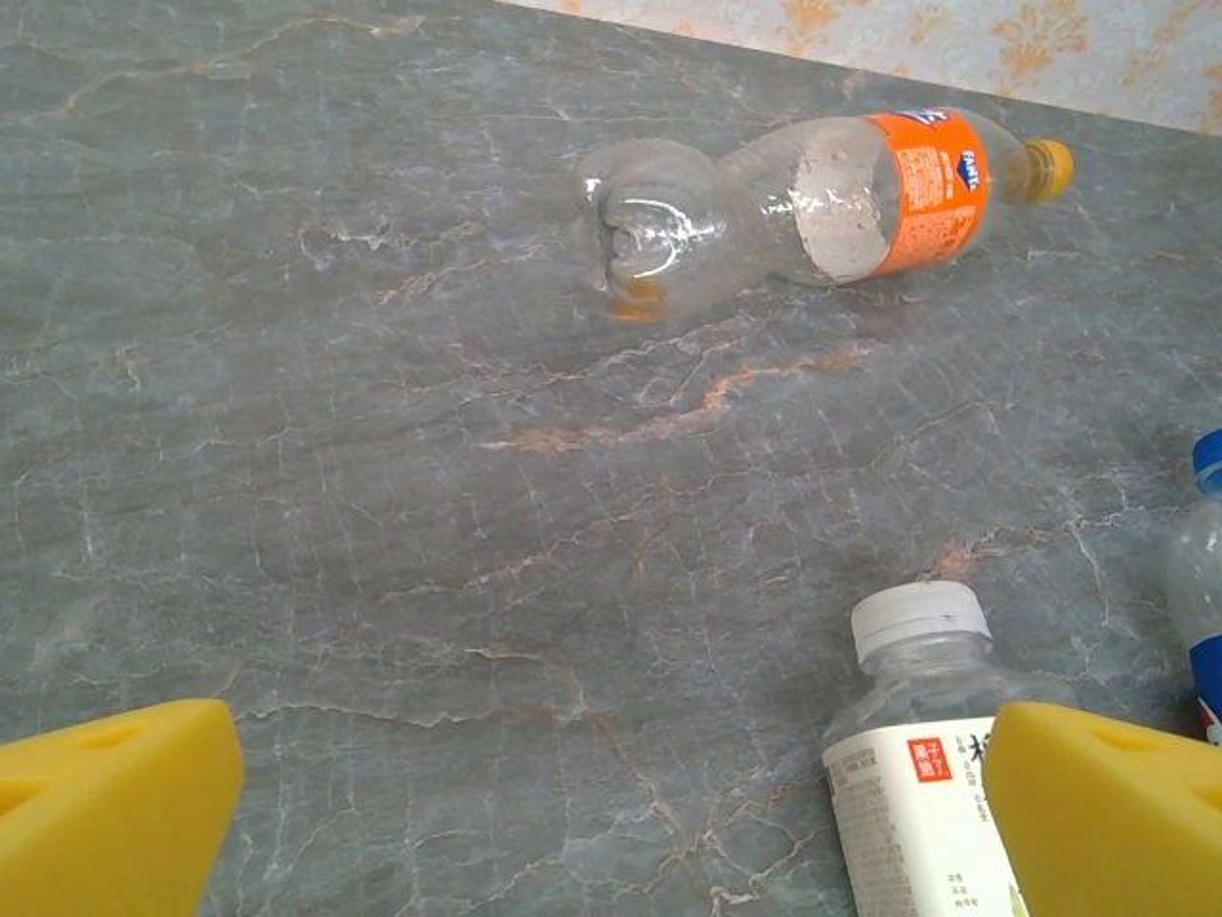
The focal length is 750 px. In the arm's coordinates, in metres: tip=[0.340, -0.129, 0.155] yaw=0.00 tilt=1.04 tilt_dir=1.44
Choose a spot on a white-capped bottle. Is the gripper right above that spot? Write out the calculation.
White-capped bottle: pixel (930, 736)
Spot straight below the gripper: (514, 855)
Offset right in the image ~ 0.106 m
Offset up in the image ~ 0.025 m
Image right, in the arm's axes = (cos(yaw), sin(yaw)) = (cos(0.00), sin(0.00)) = (1.000, 0.000)
Image up, in the arm's axes = (-sin(yaw), cos(yaw)) = (0.000, 1.000)
Move = offset right * image right + offset up * image up = 0.106 * (1.000, 0.000) + 0.025 * (0.000, 1.000) = (0.106, 0.025) m
New position = tip + move = (0.340, -0.129) + (0.106, 0.025) = (0.446, -0.104) m
Length of the move = sqrt(0.106**2 + 0.025**2) = 0.109 m
Lined up (within 0.02 m)? 0.109 >= 0.02, so no
